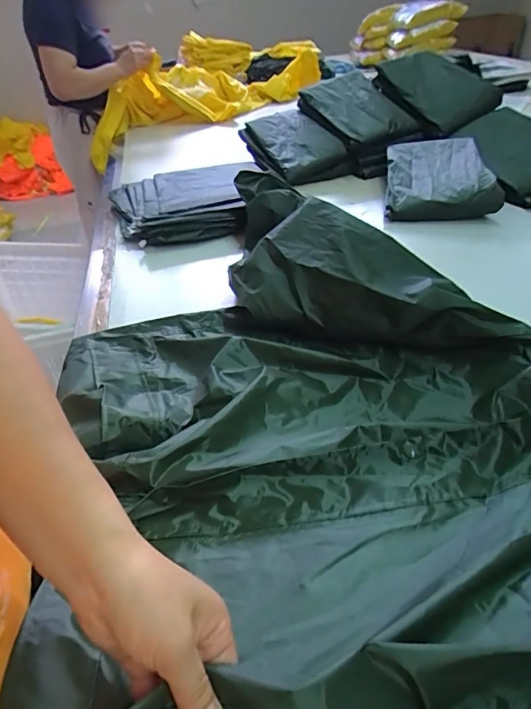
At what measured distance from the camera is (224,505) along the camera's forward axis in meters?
0.389

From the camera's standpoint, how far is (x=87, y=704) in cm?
25.6

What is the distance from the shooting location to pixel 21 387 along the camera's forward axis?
10.28 inches

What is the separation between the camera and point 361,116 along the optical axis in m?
1.075

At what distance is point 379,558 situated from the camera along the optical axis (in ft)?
1.123

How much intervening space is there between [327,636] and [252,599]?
5.9cm

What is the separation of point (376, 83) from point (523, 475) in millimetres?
1089

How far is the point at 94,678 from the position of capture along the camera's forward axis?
0.872ft

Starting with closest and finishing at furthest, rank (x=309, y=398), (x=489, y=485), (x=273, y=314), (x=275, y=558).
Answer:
1. (x=275, y=558)
2. (x=489, y=485)
3. (x=309, y=398)
4. (x=273, y=314)

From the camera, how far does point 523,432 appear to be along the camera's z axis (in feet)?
1.351

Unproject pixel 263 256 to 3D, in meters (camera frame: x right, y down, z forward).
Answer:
(-0.003, -0.130, 0.569)

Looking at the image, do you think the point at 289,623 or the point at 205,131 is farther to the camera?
the point at 205,131

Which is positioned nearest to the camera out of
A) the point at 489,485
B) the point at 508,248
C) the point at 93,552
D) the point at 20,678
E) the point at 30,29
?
the point at 93,552

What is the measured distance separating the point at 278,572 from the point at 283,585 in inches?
0.44

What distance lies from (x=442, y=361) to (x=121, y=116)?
1.488m

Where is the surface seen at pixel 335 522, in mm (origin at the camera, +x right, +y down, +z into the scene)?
(61, 146, 372)

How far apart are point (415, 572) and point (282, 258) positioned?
380mm

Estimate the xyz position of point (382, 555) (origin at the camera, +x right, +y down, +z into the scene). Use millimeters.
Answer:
(94, 161, 344)

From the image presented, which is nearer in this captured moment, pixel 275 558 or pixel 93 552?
pixel 93 552

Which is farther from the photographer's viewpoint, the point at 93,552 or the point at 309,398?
the point at 309,398

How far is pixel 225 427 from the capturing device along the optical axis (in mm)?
424

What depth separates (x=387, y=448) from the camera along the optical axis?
1.356ft

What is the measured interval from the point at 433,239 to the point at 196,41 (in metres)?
1.804
